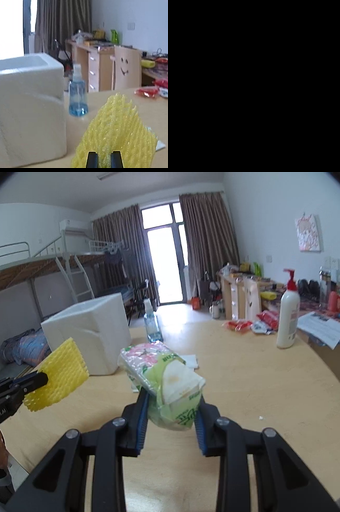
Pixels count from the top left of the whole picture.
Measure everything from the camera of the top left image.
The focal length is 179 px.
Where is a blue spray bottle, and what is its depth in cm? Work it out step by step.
Pixel: (78, 95)
Edges: (78, 64), (78, 116)
Size in the image = 116 − 64 = 52 px
Actual size ≈ 13.0 cm
Distance from the camera = focal length × actual size / size in the image = 179 × 13.0 / 52 = 44.8 cm
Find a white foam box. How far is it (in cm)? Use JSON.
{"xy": [6, 109], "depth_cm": 21.9}
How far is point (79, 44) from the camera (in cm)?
236.0
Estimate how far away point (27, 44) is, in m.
3.256
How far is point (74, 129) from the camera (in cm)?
38.9
